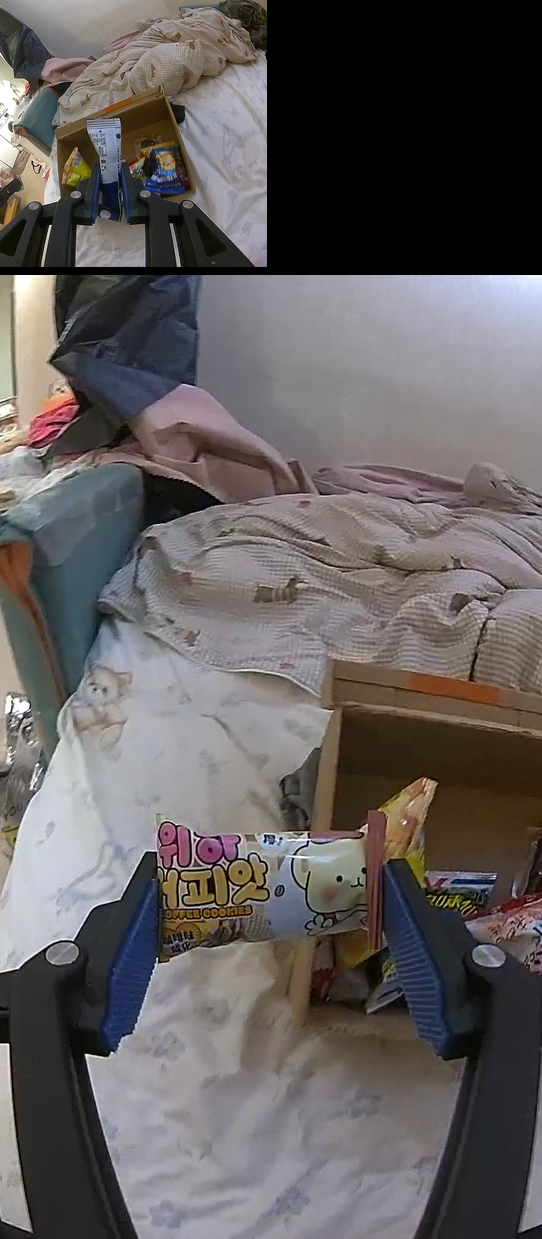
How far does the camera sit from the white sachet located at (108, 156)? Roughly 10.5 cm.
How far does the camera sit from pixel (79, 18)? Roughly 108.5 cm.
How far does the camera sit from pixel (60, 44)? Roughly 123.7 cm.
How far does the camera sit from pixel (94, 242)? Roughly 25.5 cm.
